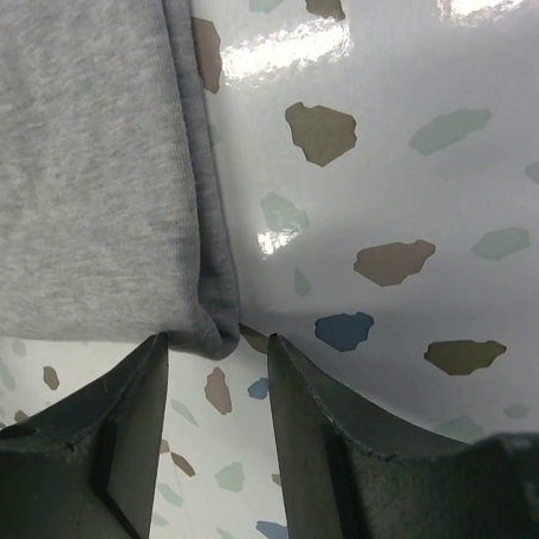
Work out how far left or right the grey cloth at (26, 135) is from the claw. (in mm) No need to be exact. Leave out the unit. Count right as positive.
-67
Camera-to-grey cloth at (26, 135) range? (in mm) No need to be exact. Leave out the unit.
162
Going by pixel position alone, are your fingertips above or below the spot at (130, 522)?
above
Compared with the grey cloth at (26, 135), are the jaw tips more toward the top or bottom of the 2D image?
bottom
